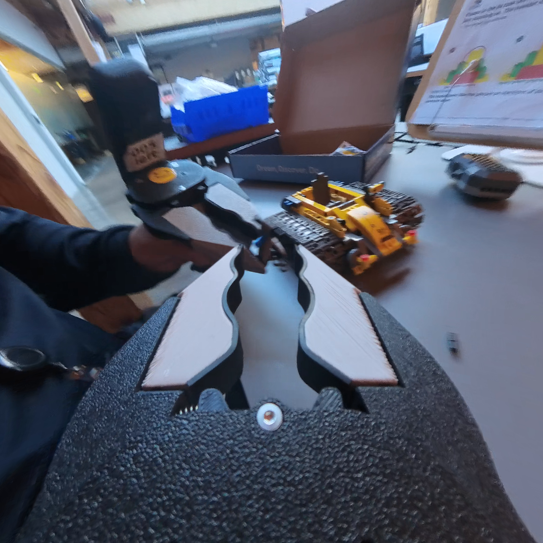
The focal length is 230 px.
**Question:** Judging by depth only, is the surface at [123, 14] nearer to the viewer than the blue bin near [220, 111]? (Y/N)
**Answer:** N.

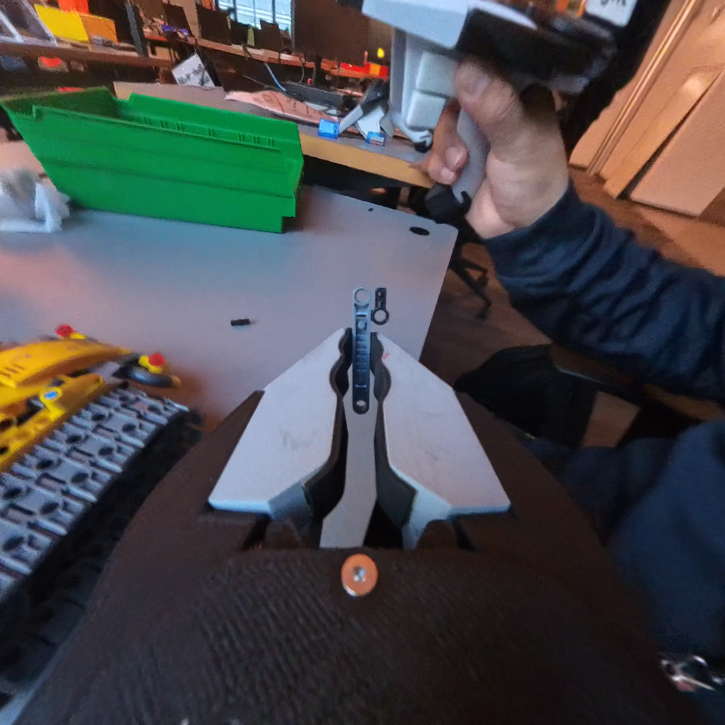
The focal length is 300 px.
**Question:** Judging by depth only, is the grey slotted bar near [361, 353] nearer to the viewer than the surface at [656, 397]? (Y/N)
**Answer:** Y.

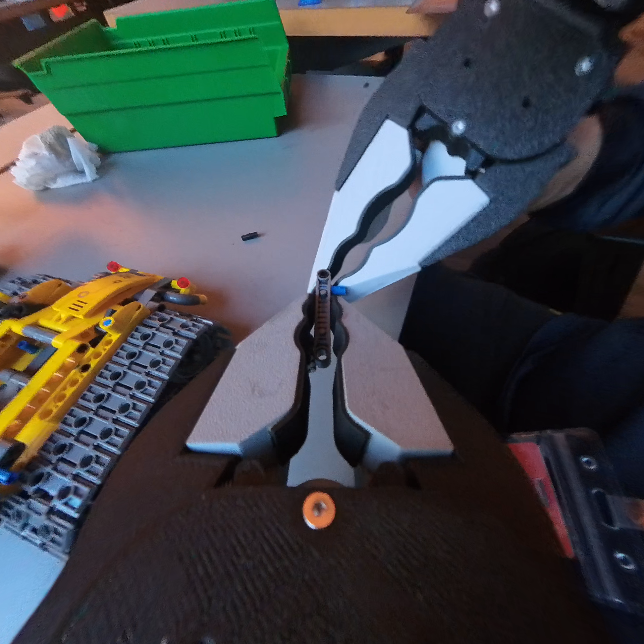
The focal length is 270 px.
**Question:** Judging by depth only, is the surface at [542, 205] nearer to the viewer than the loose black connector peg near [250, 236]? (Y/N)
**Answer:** Y.

